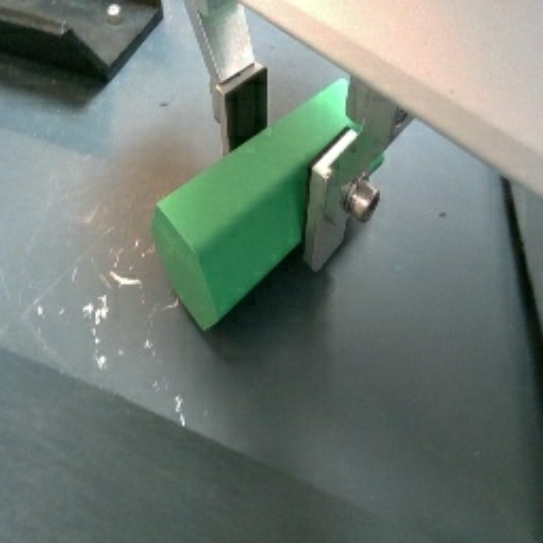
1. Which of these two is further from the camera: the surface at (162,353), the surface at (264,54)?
The surface at (264,54).
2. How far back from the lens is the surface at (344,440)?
~11.9 cm.
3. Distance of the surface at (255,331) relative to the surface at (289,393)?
~2.4 cm.
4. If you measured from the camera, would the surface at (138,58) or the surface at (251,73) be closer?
The surface at (251,73).
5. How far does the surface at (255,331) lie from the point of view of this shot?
~13.8 cm.
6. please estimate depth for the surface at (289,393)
~12.6 cm.
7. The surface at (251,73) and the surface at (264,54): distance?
~12.3 cm.
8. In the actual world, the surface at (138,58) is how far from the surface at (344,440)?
~22.9 cm.
